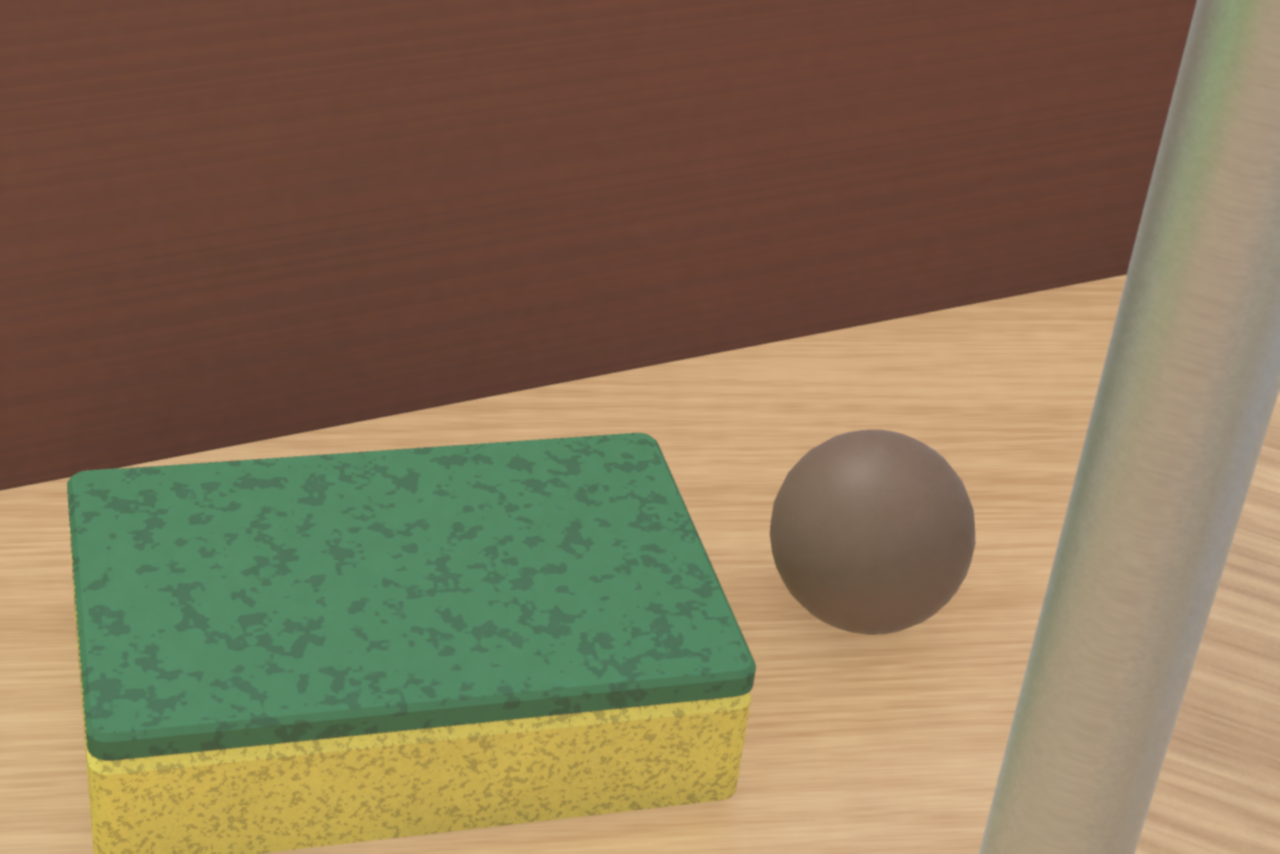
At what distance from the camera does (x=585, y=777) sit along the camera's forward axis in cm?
37.9

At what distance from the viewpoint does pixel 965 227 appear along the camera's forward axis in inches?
20.82

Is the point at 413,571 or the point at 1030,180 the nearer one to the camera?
the point at 413,571

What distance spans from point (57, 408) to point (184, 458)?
3.1 centimetres

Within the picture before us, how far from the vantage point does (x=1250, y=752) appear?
0.409 meters

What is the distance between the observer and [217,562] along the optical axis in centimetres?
38.5

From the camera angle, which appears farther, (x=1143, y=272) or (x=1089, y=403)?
(x=1089, y=403)

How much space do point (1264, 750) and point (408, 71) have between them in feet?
0.684

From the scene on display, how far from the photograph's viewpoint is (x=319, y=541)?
393mm

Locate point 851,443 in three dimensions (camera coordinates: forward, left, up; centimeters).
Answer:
(42.2, -4.0, -0.3)

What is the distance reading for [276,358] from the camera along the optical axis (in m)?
0.460

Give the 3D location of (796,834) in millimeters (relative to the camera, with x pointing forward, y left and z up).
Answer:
(389, -27, -72)

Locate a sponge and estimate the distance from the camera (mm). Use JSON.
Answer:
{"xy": [397, 645], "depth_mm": 372}

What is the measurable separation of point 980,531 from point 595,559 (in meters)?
0.107

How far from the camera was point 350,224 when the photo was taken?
449mm

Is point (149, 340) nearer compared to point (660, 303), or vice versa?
point (149, 340)

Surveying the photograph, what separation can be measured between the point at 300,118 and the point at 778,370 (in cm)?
13.6

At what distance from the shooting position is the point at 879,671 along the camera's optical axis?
0.427 meters
